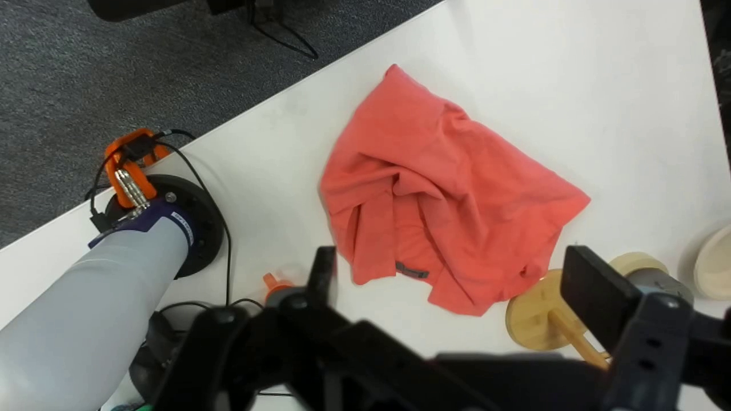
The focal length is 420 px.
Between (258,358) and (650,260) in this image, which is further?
(650,260)

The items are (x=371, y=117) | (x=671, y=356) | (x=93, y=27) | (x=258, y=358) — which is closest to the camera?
(x=671, y=356)

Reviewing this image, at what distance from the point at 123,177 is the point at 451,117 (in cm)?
43.8

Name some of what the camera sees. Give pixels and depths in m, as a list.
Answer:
- salmon-red shirt (457, 188): 0.591 m

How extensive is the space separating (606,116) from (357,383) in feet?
2.196

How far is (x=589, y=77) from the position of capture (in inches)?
23.71

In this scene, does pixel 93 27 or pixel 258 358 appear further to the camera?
pixel 93 27

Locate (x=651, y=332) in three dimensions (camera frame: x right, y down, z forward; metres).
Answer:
(0.064, 0.028, 0.095)

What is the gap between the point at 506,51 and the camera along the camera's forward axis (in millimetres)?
577

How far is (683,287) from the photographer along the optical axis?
70.3 cm

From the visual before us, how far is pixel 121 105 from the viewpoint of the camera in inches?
49.04

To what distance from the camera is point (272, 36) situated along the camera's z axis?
4.010 ft

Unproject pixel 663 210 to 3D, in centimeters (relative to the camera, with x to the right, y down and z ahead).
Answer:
(49.1, 0.6, 69.5)

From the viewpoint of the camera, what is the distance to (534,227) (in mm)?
649

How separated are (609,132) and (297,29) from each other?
0.914 meters

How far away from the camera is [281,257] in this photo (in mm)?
649

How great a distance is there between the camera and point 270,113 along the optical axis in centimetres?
57.3

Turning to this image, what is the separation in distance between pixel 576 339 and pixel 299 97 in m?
0.547
